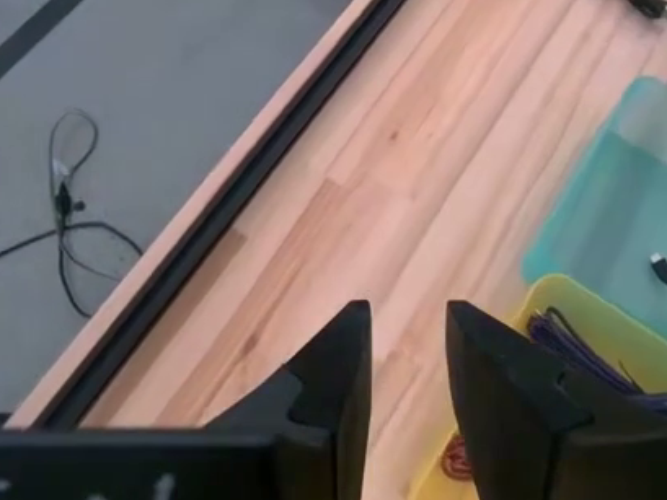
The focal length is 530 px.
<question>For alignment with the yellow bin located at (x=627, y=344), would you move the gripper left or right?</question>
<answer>right</answer>
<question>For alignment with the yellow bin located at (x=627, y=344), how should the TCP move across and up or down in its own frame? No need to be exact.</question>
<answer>right: 17 centimetres and down: 14 centimetres</answer>
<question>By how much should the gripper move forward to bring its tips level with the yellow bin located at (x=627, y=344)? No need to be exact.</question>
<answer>22 centimetres</answer>
